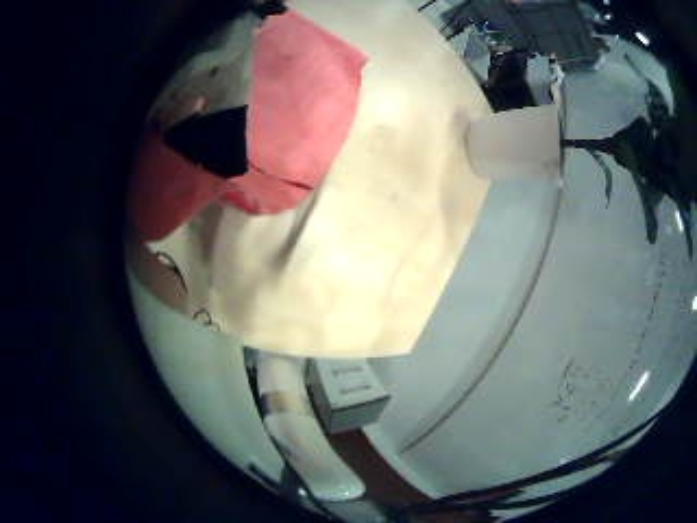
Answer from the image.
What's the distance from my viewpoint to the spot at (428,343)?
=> ~84.3 cm
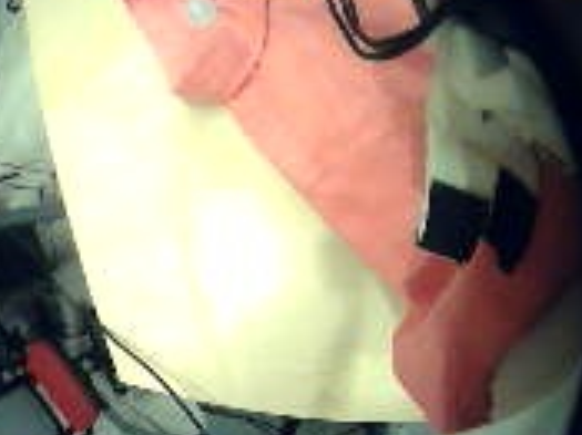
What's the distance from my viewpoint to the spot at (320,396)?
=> ~21.8 cm
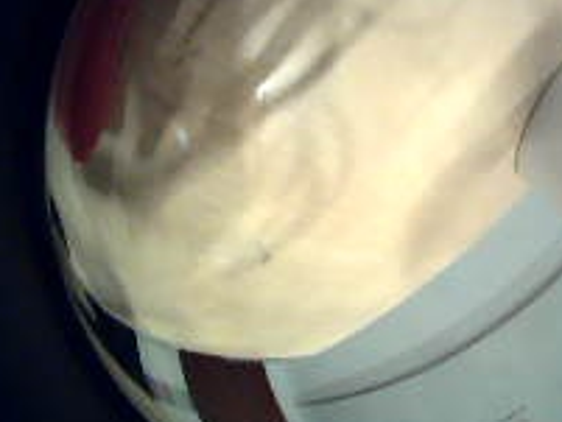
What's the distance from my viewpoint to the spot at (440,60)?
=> ~5.9 cm
